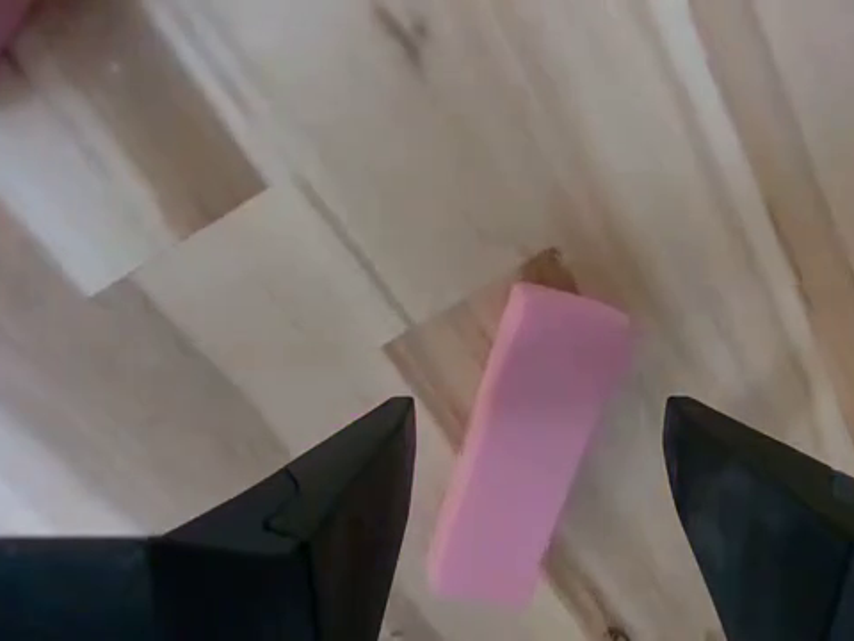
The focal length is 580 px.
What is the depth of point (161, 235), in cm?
11.4
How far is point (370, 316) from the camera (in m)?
0.125
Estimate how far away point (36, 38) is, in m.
0.101
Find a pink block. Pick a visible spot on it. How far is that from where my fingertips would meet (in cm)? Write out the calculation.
Where the fingertips would meet: pixel (546, 426), depth ≈ 11.0 cm
Pink block: pixel (563, 346), depth ≈ 11.8 cm
Ahead = object depth - fingertip depth = 11.8 - 11.0 = 0.8 cm
Right of the fingertips ≈ 0.4 cm
Down from the fingertips ≈ -1.5 cm
Distance = sqrt(ahead^2 + right^2 + down^2) = sqrt(0.8^2 + 0.4^2 + (-1.5)^2) = 1.7 cm
